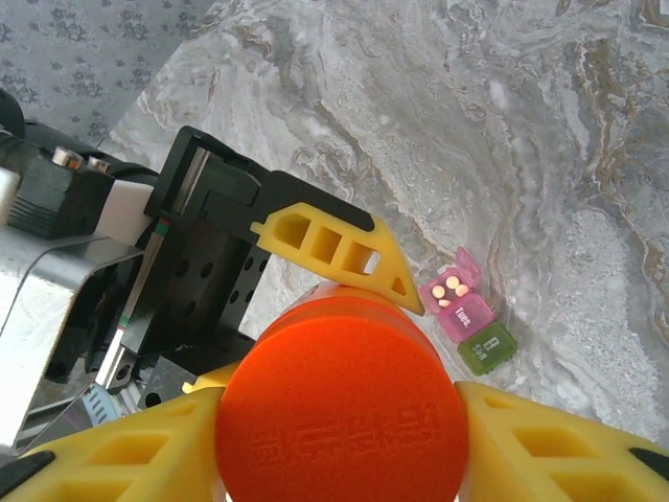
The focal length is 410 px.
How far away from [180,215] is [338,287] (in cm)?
5.8

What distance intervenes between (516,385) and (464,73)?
11.78 inches

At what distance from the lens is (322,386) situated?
0.251ft

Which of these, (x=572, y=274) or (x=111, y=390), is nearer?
(x=111, y=390)

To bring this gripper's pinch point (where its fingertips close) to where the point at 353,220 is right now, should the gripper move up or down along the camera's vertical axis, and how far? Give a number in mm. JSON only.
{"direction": "up", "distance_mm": 46}

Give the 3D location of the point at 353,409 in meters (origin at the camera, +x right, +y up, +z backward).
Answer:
(0.003, -0.030, -0.076)

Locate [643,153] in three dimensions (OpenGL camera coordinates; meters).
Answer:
(0.251, 0.080, -0.330)

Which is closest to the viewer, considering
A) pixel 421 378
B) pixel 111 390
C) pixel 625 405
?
pixel 421 378

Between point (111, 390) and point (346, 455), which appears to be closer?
point (346, 455)

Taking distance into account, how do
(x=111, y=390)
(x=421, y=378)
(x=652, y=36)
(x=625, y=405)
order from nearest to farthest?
1. (x=421, y=378)
2. (x=111, y=390)
3. (x=625, y=405)
4. (x=652, y=36)

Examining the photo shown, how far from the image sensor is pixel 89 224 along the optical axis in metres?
0.099

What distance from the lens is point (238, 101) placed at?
0.527 metres

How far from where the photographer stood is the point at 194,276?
151mm

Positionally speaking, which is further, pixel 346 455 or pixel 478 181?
pixel 478 181

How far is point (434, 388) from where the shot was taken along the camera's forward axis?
76mm

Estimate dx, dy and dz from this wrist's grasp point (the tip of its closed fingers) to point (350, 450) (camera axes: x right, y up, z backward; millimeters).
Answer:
(2, -2, 17)

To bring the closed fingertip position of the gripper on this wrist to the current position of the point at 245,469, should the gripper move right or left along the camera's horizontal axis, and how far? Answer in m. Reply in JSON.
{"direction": "left", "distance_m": 0.018}

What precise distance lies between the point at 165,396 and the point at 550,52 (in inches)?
16.71

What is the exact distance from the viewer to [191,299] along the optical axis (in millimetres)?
155

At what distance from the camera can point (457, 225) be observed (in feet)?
1.240

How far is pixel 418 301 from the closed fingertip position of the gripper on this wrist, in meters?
0.057

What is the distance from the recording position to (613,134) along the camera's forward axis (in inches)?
13.44

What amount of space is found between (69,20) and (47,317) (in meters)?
0.663

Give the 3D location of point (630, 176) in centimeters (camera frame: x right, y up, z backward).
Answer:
(24.0, 6.1, -32.9)

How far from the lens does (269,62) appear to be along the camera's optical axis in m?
0.522

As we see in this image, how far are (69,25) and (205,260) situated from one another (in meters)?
0.610

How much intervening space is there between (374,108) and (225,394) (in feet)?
1.354
